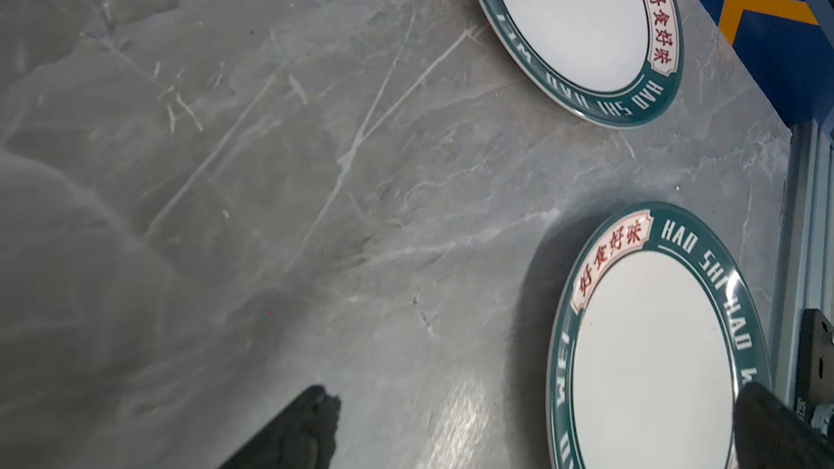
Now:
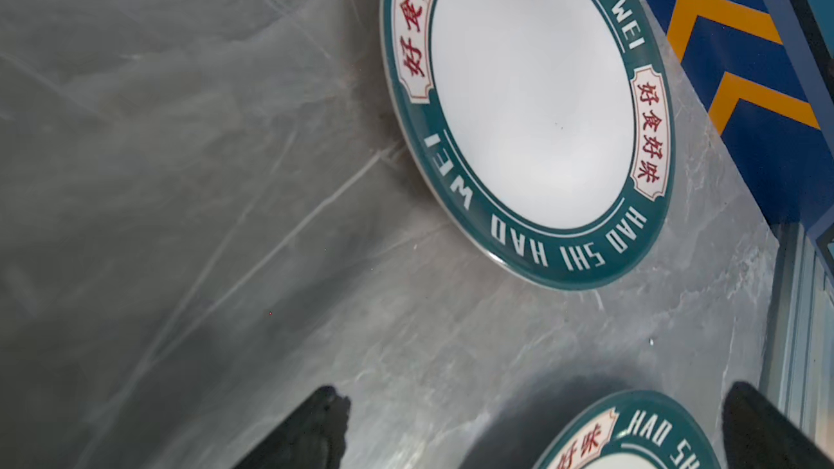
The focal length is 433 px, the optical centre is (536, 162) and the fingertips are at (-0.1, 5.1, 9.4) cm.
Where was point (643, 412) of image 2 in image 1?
[673, 222]
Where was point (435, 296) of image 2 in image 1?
[514, 128]
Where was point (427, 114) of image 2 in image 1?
[496, 1]
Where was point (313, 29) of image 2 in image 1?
out of view
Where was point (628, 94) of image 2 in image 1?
out of view
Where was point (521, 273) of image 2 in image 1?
[570, 108]
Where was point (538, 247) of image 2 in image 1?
[581, 98]
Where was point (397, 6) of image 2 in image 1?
out of view
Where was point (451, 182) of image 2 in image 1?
[517, 45]
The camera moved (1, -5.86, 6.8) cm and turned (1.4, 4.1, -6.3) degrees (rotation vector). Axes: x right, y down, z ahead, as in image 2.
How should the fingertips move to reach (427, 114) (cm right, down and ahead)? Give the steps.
Match in image 1: (496, 1)
Lens distortion: small, but non-square pixels can throw off triangulation
Depth by eye ≈ 15.7 cm
Right of the camera = (x − centre x) × depth / focal length = (427 − 536) × 15.7 / 433 = -4.0 cm
Down from the camera = (y − centre y) × depth / focal length = (114 − 162) × 15.7 / 433 = -1.7 cm
Offset = (right, down, depth) − fingertips = (-4.0, -1.7, 15.7) − (-0.1, 5.1, 9.4) = (-3.9, -6.8, 6.3) cm
If I closed now, would that point be between the fingertips? no
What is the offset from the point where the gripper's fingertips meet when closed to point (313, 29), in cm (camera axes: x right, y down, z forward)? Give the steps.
Match in image 1: out of view, so can't triangulate
Depth by eye ≈ 14.6 cm
Right of the camera ≈ -7.5 cm
Down from the camera ≈ -4.2 cm
Offset = (right, down, depth) − fingertips = (-7.5, -4.2, 14.6) − (-0.1, 5.1, 9.4) = (-7.4, -9.3, 5.2) cm
If I closed now, would that point be between the fingertips? no
